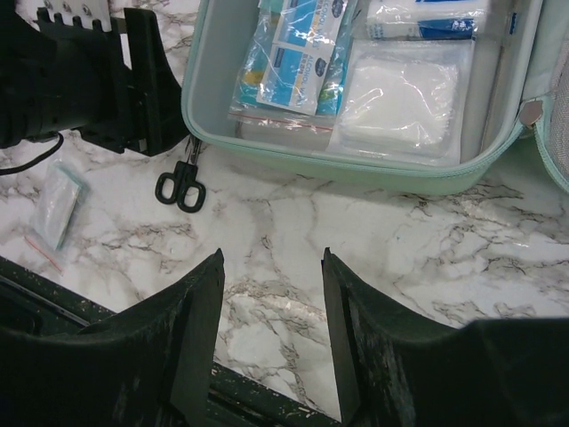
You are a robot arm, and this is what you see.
Is the point at (324, 180) more than 390 mm from where the picture was taken? (Y/N)
Answer:
N.
The point at (536, 121): less than 100 mm from camera? (Y/N)
Answer:
N.
Now find how far the point at (329, 92) is from the point at (327, 358).
Answer:
About 220 mm apart.
